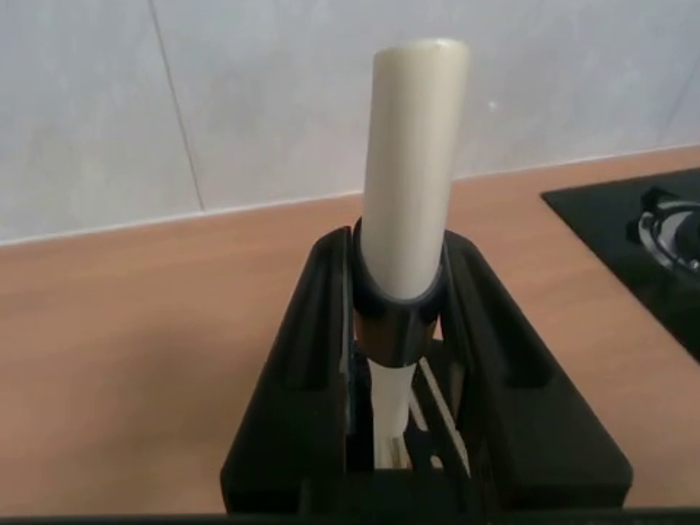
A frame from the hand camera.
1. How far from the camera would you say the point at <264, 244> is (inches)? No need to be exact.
25 in
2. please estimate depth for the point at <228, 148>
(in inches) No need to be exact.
26 in
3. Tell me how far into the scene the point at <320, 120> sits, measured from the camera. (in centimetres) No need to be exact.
67 cm
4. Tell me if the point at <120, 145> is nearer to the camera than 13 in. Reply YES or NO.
NO
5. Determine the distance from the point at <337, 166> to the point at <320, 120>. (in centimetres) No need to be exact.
8 cm
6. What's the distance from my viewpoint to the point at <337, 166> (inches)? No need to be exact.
29 in
